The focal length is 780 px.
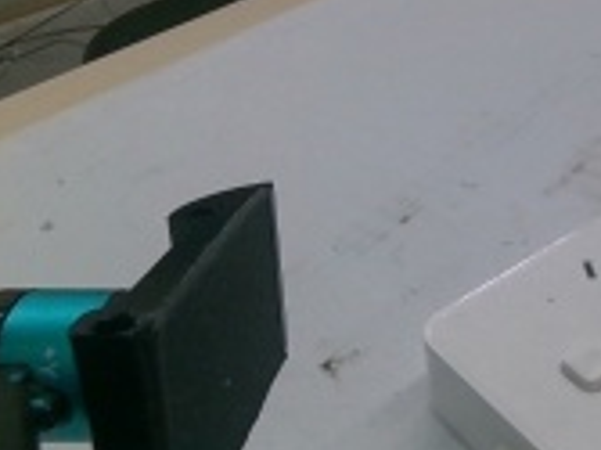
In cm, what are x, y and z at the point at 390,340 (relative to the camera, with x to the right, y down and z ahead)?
(3.0, 3.8, 25.6)

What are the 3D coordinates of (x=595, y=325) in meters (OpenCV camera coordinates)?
(0.080, 0.027, 0.201)

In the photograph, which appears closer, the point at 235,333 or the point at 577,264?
the point at 235,333

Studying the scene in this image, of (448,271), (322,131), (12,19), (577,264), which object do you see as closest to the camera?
(577,264)

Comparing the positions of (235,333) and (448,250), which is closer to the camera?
(235,333)

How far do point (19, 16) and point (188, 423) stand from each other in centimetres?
264.2

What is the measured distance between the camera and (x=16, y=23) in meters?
2.506

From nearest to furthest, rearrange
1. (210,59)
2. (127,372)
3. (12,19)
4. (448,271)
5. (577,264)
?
(127,372) < (577,264) < (448,271) < (210,59) < (12,19)

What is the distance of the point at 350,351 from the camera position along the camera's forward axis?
0.843 ft

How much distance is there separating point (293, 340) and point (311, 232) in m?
0.058

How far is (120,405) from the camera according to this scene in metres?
0.075

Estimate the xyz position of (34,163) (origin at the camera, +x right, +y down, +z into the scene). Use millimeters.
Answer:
(-120, -29, 400)

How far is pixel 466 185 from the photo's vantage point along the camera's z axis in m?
0.315

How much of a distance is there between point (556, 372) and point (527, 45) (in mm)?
254

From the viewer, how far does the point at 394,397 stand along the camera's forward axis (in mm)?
237

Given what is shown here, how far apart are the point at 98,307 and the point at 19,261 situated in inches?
10.65

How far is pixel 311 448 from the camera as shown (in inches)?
9.10

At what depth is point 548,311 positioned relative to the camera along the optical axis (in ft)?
0.687

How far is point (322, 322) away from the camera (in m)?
0.271

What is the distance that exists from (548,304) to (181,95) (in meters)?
0.268

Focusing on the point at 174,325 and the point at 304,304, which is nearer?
the point at 174,325

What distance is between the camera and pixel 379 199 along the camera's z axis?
318mm
